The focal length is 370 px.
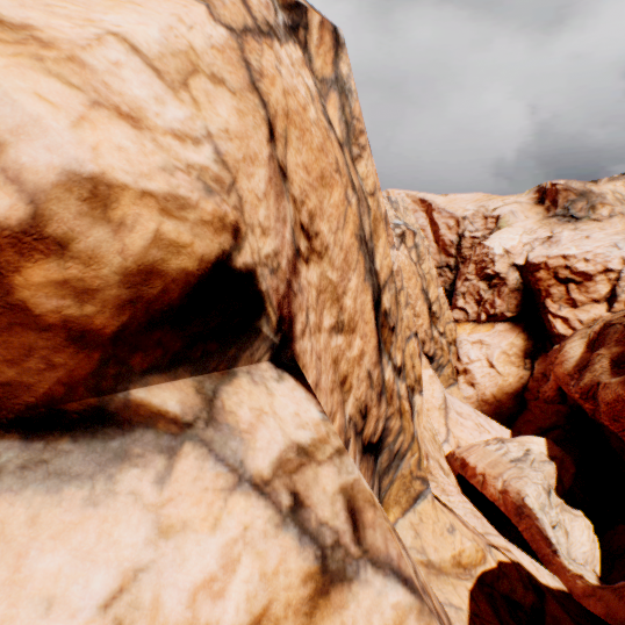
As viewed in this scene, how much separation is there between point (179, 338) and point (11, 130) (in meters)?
1.95

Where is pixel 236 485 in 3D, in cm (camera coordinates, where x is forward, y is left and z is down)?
(345, 69, 156)

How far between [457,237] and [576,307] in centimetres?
1848

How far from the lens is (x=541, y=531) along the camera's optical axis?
1661 centimetres

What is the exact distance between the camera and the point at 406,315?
13.4 metres

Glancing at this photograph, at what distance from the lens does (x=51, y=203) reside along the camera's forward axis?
97.3 inches

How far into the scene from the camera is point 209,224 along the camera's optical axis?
11.0 feet

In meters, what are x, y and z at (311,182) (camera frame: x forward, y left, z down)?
(6.32, 0.01, -2.25)

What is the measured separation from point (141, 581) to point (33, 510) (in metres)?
0.93

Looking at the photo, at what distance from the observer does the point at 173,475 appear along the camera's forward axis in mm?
3246

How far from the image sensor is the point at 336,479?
397 cm

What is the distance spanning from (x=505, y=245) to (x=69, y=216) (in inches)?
1833

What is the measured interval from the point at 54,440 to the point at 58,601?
106 cm

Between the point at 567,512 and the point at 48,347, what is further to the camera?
the point at 567,512

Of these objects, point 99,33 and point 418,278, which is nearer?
point 99,33

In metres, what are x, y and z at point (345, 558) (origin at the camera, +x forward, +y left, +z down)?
(3.60, -0.31, 2.30)

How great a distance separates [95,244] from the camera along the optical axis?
2.65 m

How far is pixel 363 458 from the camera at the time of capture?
367 inches

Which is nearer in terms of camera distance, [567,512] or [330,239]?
[330,239]

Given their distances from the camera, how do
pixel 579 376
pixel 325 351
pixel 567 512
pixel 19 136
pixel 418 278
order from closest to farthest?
pixel 19 136, pixel 325 351, pixel 567 512, pixel 579 376, pixel 418 278

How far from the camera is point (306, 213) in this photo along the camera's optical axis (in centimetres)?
615

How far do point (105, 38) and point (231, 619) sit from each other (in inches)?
186

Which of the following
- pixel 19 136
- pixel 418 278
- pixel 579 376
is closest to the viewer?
pixel 19 136
